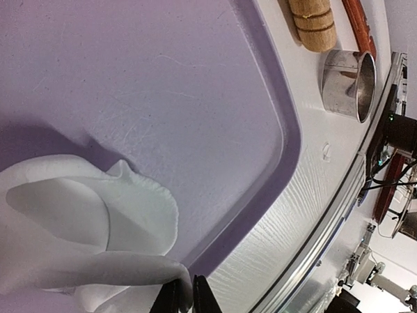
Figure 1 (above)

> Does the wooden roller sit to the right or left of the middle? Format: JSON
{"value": "right"}
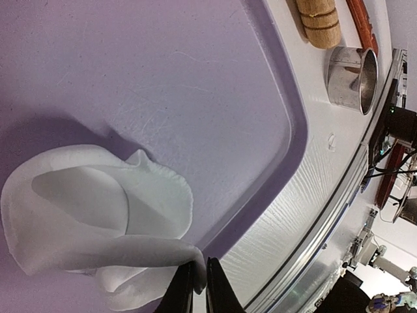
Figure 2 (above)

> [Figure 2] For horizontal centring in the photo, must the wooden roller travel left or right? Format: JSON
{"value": "left"}
